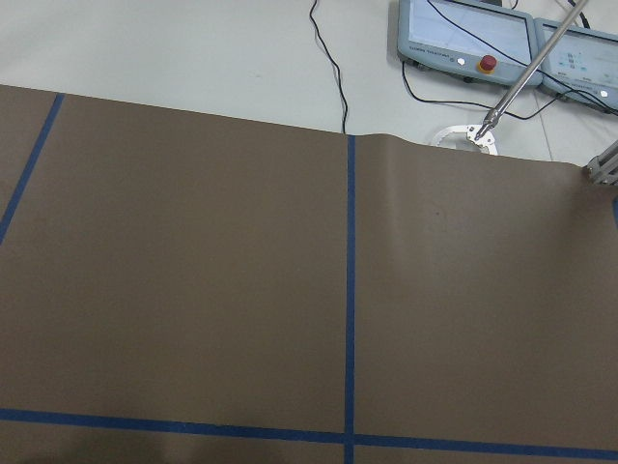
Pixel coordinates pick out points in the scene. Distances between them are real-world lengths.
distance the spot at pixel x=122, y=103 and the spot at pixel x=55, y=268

24.4 cm

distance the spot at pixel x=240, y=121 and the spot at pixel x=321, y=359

34.0 cm

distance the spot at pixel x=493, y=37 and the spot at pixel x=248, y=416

87.1 cm

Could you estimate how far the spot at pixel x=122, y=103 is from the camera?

60.7 cm

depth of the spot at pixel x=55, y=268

49.2 cm

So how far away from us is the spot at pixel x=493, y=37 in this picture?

92.1 cm

